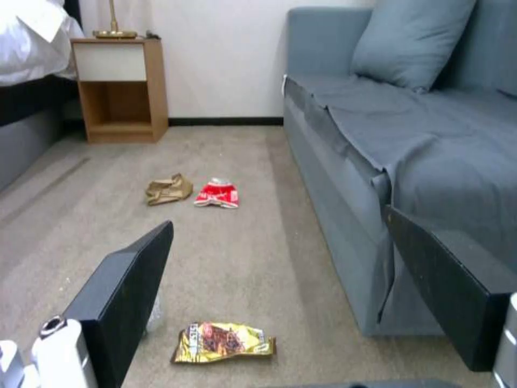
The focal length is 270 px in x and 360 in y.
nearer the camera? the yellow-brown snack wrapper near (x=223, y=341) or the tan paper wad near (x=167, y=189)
yellow-brown snack wrapper

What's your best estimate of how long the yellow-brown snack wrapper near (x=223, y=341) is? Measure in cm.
19.6

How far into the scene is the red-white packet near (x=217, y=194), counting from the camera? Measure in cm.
103.8

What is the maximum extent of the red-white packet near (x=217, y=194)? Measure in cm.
15.0

